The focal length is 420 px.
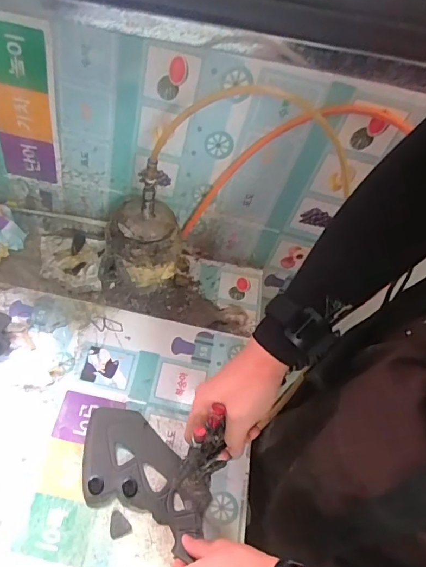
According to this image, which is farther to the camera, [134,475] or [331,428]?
[134,475]

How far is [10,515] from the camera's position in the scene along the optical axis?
1.439 feet

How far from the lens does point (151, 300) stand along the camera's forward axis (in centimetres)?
68.8

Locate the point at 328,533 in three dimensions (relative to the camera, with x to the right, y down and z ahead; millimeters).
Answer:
(114, 248, 400)

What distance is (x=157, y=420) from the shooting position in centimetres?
55.8

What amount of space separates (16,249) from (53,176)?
0.136m

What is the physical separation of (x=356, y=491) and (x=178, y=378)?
1.002ft

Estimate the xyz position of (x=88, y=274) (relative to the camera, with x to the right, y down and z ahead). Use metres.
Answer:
(-0.209, -0.012, 0.697)

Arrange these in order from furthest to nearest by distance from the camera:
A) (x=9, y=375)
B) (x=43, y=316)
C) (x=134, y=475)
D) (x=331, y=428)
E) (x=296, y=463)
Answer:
(x=43, y=316) > (x=9, y=375) > (x=134, y=475) > (x=296, y=463) > (x=331, y=428)

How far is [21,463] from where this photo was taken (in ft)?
1.574

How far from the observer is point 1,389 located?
0.539m

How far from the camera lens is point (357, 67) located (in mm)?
577

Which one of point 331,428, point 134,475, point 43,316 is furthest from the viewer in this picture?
point 43,316

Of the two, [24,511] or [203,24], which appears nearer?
[24,511]

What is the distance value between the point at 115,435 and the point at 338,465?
0.282 metres

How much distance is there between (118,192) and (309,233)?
1.053ft

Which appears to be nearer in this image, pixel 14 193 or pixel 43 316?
pixel 43 316

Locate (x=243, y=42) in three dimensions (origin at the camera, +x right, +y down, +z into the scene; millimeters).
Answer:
(29, -273, 565)

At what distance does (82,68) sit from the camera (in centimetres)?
59.5

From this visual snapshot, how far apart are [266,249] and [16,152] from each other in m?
0.442

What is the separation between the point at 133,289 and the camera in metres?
0.685

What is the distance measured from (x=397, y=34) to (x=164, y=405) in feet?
1.675

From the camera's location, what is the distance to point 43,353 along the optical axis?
59.1cm
